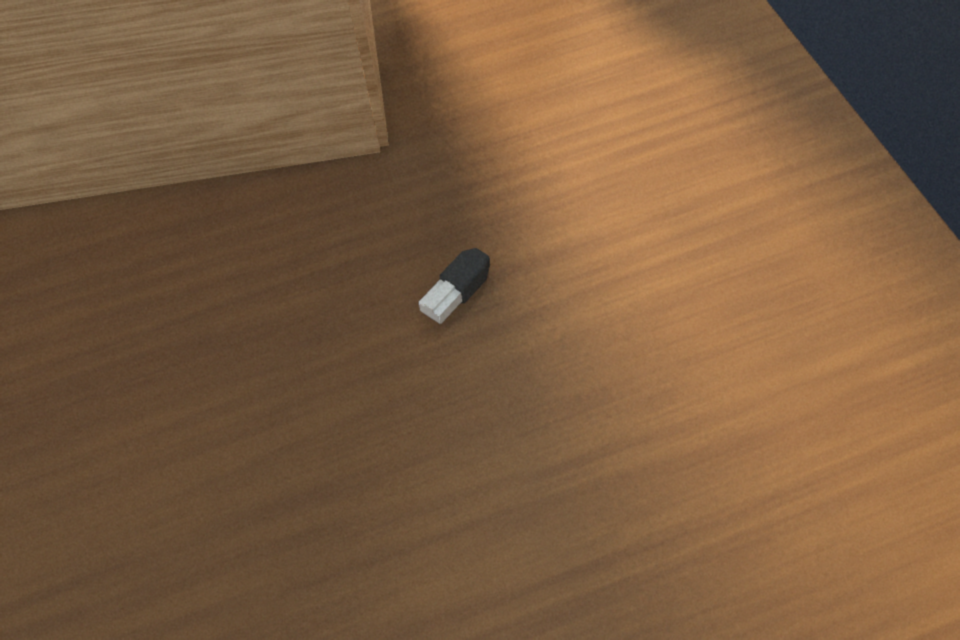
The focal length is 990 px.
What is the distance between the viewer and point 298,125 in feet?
1.505

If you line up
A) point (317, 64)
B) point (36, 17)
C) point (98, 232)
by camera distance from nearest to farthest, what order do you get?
1. point (36, 17)
2. point (317, 64)
3. point (98, 232)

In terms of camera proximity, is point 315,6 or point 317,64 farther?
point 317,64

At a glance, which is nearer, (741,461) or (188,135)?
(741,461)

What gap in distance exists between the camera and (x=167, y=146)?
0.458 m

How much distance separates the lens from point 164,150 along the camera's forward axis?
1.508ft

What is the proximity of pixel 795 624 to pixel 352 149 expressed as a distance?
286 millimetres

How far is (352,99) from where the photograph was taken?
17.72 inches

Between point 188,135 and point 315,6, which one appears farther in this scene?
point 188,135

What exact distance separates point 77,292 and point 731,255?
0.296 meters

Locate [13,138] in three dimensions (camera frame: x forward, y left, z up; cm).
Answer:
(44.0, 20.7, 8.1)

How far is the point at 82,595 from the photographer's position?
0.377 m

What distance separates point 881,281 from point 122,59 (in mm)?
336

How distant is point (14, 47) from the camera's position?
0.399m

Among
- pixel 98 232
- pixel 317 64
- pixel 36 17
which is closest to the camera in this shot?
pixel 36 17

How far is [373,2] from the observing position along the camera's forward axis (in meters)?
0.542

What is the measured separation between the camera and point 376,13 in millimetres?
537

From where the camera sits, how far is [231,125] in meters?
0.453

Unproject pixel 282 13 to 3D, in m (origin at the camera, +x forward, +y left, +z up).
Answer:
(0.404, 0.080, 0.125)

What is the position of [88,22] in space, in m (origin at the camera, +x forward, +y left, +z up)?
(0.394, 0.156, 0.118)

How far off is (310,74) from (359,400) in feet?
0.474

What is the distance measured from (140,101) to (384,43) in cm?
14.4

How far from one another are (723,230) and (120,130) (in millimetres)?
275
